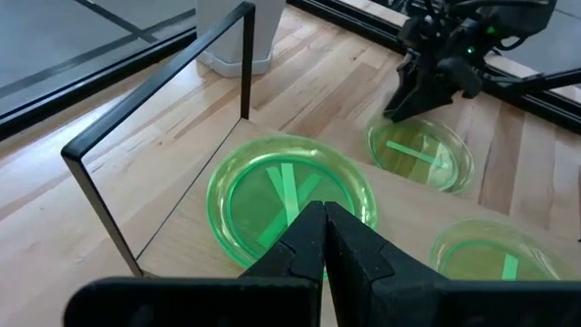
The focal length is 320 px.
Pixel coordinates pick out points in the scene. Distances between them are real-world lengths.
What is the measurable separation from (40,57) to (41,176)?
6.219 feet

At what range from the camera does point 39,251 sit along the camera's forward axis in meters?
0.294

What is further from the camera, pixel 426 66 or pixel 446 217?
pixel 426 66

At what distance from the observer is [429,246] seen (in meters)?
0.309

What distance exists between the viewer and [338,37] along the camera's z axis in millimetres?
635

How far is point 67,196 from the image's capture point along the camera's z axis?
332 mm

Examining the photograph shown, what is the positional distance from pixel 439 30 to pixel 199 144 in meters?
0.346

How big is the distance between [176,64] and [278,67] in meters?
0.346

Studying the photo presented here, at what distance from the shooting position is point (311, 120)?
46.4 cm

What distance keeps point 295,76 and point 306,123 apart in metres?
0.113

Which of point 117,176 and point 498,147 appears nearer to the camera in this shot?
point 117,176

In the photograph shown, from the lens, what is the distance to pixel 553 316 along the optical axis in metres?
0.036

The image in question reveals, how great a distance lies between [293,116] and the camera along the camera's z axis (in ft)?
1.519

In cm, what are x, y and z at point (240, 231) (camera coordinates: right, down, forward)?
(-4.4, 6.0, 28.4)

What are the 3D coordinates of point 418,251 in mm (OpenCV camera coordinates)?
(123, 85, 303)

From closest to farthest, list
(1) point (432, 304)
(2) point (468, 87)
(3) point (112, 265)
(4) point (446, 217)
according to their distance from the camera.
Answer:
(1) point (432, 304) < (3) point (112, 265) < (4) point (446, 217) < (2) point (468, 87)

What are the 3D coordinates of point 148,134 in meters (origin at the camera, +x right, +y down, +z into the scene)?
(-0.178, -0.037, 0.402)

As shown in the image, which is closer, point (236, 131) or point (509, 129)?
point (236, 131)

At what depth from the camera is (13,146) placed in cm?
36.0

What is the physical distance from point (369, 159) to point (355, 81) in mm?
176

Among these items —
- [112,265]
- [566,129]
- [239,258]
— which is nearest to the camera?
[239,258]

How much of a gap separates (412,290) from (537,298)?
1.4 centimetres

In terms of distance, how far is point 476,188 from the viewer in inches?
16.87
